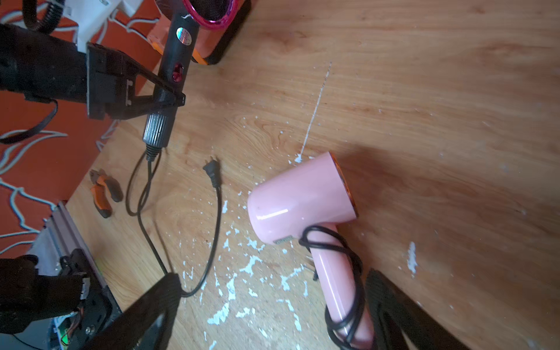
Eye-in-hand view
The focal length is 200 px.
How far is point (292, 157) from me, looking through this camera (millimeters)? A rough figure will do. Don't use digits.
three hundred four millimetres
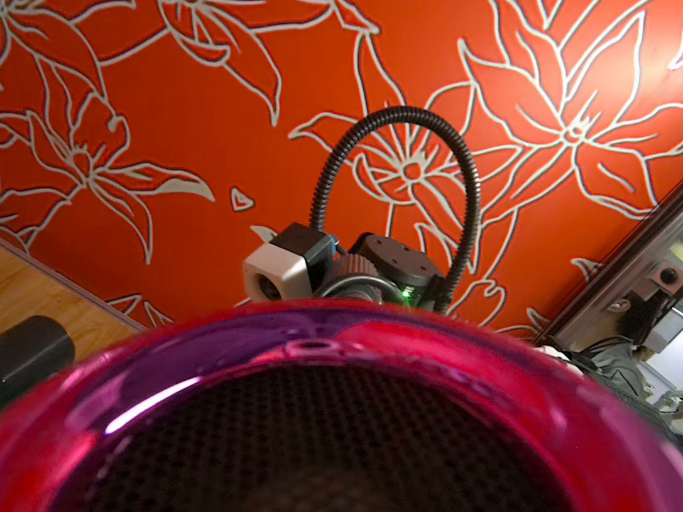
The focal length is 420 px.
How far is point (442, 219) from me, looking through this camera (millimeters)? A rough figure will do. Don't use digits.
seven hundred twenty-three millimetres
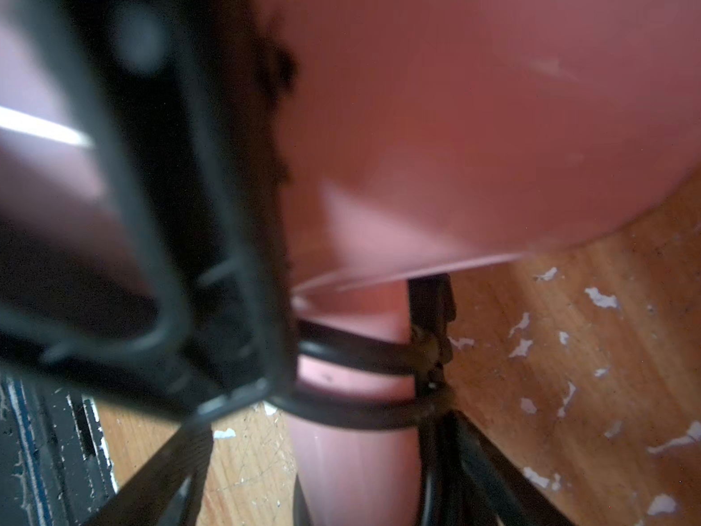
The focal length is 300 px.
How far is point (582, 495) from me, looking through this camera (millimeters)? A rough figure will do. Don't use digits.
one hundred twenty-seven millimetres
